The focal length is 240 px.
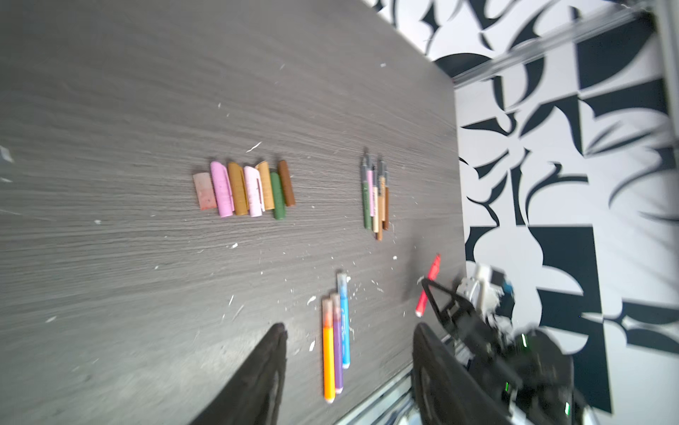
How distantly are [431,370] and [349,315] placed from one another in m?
0.350

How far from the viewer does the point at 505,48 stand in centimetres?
71.2

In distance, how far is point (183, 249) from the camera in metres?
0.246

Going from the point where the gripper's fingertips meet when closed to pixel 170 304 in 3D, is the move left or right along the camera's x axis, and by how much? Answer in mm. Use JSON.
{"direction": "left", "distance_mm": 176}

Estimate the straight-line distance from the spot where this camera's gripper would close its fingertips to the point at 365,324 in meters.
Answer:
0.365

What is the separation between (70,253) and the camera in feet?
0.636

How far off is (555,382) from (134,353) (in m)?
0.501

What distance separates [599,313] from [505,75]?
2.189ft

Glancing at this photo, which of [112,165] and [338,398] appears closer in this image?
[112,165]

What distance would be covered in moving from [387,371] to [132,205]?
1.542 ft

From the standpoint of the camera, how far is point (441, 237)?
0.652m

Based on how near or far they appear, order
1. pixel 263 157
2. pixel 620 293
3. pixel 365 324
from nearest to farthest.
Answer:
pixel 263 157
pixel 365 324
pixel 620 293

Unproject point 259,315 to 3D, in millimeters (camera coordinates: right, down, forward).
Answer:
(-110, 130, 294)

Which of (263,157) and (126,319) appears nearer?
(126,319)

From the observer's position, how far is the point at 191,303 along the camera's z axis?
0.247m

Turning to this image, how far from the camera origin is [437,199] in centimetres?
65.3

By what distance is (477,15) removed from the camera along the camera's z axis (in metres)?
0.593

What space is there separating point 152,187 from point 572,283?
90.4 centimetres

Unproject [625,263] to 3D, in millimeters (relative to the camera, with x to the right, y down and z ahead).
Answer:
(657, 135, 561)

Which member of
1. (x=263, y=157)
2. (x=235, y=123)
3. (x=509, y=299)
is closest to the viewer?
(x=235, y=123)

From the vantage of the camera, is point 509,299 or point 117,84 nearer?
point 117,84

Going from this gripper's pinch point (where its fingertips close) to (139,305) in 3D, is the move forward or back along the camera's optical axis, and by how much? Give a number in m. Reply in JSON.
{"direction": "forward", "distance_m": 0.126}

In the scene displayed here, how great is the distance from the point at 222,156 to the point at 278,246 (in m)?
0.126

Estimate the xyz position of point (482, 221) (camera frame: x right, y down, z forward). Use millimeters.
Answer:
(445, 58, 785)

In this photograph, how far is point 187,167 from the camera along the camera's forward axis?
25.4cm

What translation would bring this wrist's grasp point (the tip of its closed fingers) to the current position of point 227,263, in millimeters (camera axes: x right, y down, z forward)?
(-139, 15, 180)

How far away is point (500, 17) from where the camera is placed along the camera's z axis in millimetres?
603
